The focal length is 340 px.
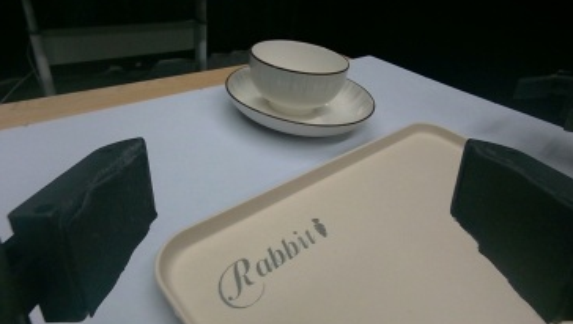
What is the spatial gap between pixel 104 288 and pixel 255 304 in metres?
0.154

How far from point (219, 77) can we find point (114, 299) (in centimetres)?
41.8

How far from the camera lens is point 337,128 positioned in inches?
14.08

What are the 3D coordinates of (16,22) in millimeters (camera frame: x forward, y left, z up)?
(1298, 1041, 537)

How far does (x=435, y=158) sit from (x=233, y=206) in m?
0.249

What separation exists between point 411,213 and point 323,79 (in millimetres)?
159

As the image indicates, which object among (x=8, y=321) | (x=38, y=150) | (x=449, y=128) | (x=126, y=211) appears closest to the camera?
(x=8, y=321)

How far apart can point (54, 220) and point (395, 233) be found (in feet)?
0.856

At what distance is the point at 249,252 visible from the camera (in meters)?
0.238

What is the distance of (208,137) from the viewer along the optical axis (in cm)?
36.1

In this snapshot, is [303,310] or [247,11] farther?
[247,11]

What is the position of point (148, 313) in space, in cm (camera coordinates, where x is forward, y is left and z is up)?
(19.2, 7.9, -8.7)

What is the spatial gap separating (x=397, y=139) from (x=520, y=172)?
0.336 metres

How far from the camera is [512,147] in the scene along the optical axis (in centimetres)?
44.6

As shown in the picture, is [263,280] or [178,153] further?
[178,153]

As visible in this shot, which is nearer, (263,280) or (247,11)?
(263,280)

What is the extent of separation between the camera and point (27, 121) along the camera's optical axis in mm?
356

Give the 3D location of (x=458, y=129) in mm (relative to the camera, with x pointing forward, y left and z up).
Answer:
(468, -234, 44)

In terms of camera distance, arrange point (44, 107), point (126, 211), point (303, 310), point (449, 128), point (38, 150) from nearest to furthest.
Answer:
point (126, 211) < point (303, 310) < point (38, 150) < point (44, 107) < point (449, 128)

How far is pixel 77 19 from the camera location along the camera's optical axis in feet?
5.499

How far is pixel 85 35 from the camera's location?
1512 mm

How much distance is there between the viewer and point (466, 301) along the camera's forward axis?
9.07 inches

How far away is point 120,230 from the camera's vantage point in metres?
0.070
